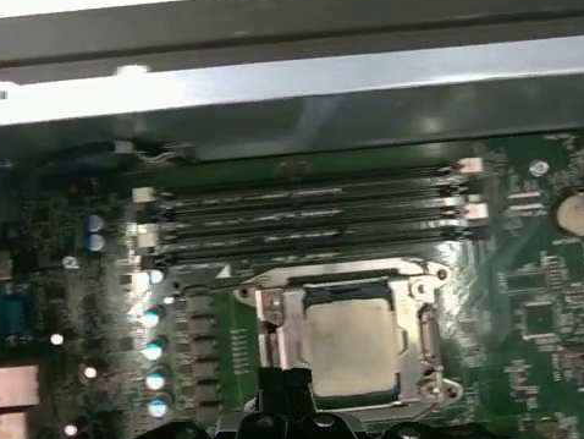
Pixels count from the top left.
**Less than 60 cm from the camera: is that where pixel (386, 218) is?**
Yep

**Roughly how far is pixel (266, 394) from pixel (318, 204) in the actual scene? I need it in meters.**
0.113

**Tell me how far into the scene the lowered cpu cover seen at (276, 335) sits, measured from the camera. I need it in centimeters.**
22.7

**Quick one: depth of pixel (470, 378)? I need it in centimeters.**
24.0

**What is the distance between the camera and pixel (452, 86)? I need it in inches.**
3.5

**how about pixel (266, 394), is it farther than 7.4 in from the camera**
Nope

